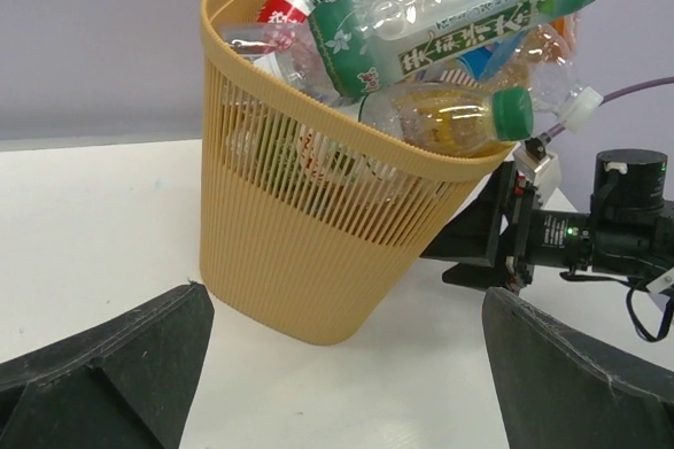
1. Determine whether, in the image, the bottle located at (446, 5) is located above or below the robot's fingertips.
above
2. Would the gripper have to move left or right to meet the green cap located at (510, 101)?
right
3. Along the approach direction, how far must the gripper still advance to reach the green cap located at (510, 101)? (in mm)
190 millimeters
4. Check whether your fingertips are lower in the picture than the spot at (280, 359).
no
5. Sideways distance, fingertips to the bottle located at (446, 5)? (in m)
right by 0.053 meters
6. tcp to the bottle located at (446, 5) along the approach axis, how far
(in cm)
21.2 centimeters
